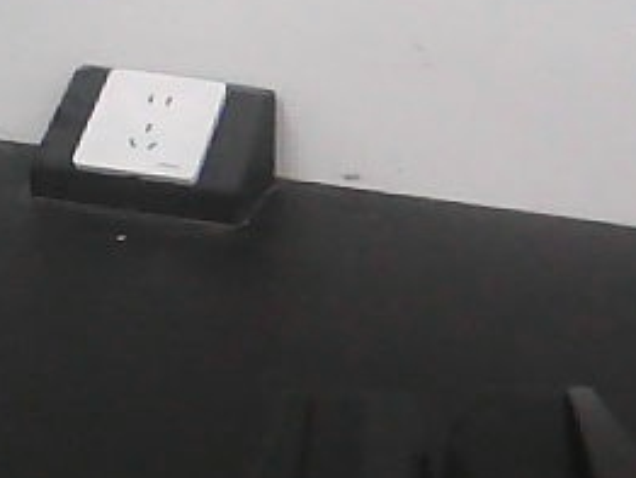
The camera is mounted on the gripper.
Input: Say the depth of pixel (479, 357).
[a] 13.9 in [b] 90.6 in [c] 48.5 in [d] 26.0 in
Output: [d]
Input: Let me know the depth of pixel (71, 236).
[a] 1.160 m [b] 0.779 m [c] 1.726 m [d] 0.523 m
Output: [b]
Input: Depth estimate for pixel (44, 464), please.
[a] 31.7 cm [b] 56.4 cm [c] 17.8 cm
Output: [b]
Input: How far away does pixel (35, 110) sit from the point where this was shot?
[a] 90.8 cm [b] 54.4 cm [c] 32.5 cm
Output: [a]
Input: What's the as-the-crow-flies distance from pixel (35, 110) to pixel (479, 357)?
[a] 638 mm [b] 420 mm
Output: [b]
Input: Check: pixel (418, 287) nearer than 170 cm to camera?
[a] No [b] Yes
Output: [b]
